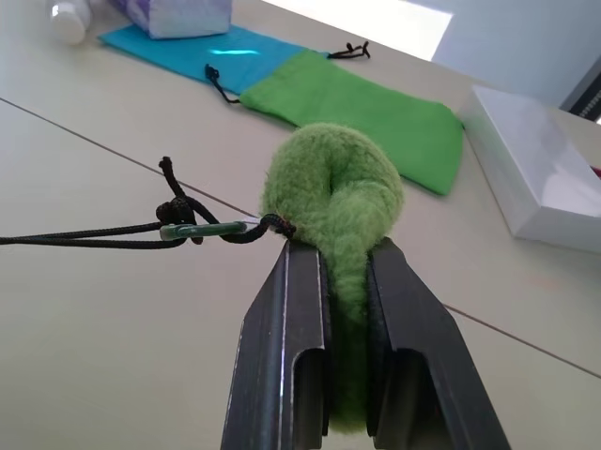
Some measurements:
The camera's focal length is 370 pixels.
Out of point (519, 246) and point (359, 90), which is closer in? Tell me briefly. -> Of point (519, 246) and point (359, 90), the camera is closer to point (519, 246).
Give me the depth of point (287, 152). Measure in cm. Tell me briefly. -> The depth of point (287, 152) is 9.2 centimeters.
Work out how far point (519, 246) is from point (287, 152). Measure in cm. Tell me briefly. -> In the real scene, point (519, 246) and point (287, 152) are separated by 24.5 centimeters, point to point.
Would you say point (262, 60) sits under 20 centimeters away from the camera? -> no
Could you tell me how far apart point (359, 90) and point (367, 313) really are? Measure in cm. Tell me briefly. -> The Euclidean distance from point (359, 90) to point (367, 313) measures 36.1 centimeters.
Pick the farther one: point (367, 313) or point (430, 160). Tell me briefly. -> Between point (367, 313) and point (430, 160), the more distant from the lens is point (430, 160).
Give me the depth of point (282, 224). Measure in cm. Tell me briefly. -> The range from the camera to point (282, 224) is 8.4 centimeters.
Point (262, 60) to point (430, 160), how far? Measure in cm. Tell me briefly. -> Point (262, 60) and point (430, 160) sit about 20.9 centimeters from each other.
